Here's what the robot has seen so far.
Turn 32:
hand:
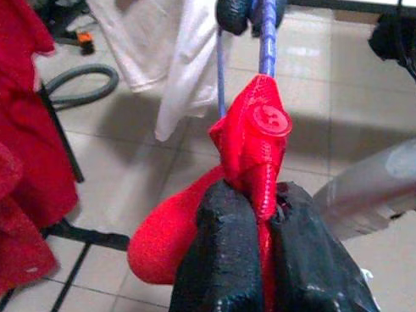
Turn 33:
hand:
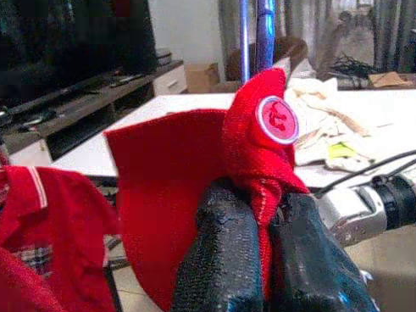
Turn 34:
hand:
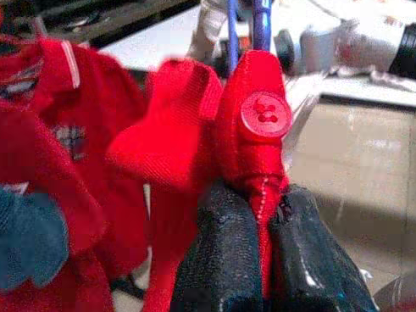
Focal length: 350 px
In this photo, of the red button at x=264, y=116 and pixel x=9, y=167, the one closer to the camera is the red button at x=264, y=116.
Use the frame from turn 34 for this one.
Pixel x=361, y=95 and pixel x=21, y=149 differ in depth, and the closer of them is pixel x=21, y=149.
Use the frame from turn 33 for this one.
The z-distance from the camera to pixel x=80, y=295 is 752 mm.
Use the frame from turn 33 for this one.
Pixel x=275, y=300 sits 61 mm from the camera.
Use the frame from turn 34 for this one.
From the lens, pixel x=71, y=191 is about 601 mm away.
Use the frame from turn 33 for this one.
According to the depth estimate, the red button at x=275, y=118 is 78 mm from the camera.
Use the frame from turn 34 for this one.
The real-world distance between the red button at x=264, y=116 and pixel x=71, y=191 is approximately 583 mm.
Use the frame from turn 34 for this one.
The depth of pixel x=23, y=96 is 645 mm.
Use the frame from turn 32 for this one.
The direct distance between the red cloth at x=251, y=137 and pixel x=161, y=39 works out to 614 mm.
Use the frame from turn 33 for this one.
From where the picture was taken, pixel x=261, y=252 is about 67 mm away.
